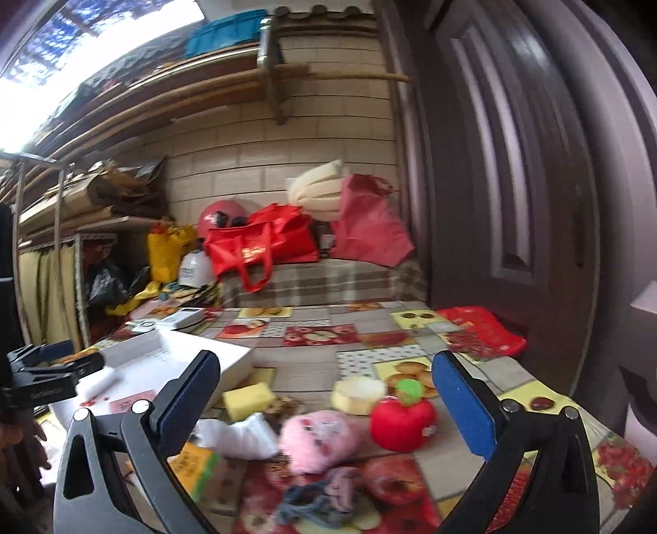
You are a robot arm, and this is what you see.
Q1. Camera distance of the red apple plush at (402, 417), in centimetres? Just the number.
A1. 20.2

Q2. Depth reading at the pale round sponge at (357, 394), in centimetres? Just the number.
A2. 27.5

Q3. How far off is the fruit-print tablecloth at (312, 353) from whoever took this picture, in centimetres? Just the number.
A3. 44.6

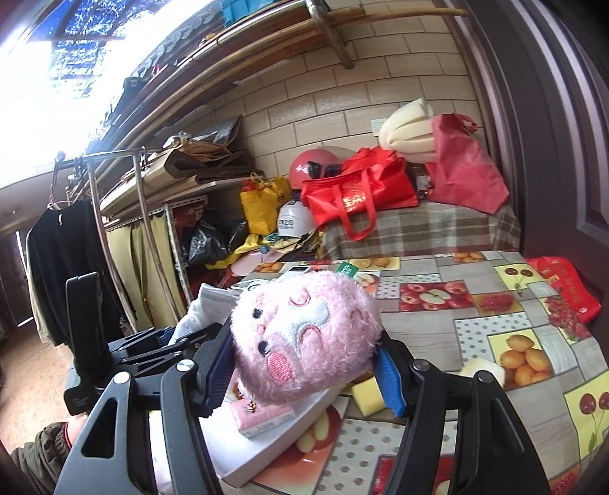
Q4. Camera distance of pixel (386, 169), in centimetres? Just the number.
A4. 69.3

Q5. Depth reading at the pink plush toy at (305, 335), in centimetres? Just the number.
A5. 8.5

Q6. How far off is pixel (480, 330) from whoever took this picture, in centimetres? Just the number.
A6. 29.4

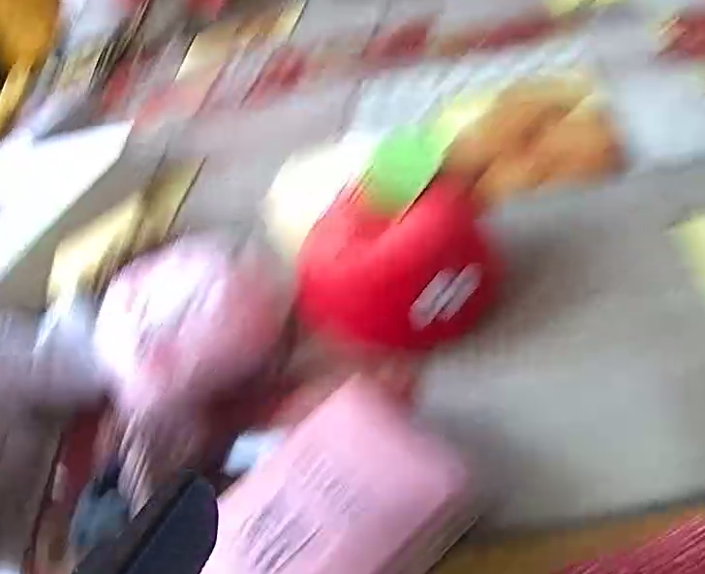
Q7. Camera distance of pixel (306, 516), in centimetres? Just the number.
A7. 13.7

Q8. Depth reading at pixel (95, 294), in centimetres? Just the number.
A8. 24.7

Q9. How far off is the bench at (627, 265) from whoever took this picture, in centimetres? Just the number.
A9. 19.8

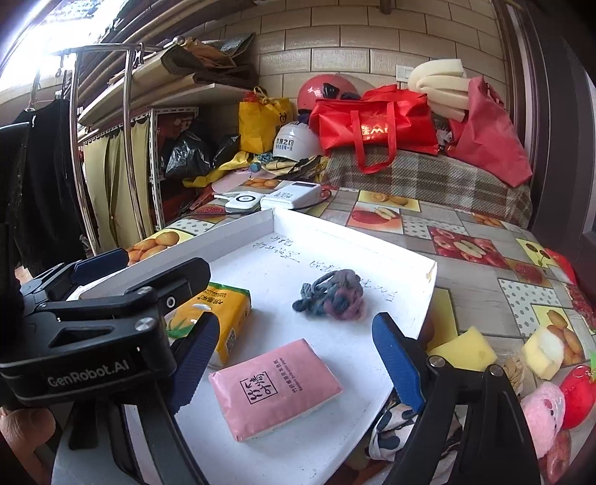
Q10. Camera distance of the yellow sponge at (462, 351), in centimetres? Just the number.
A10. 13.0

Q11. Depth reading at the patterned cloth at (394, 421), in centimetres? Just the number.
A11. 8.2

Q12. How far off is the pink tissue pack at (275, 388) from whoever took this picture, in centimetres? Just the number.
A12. 11.6

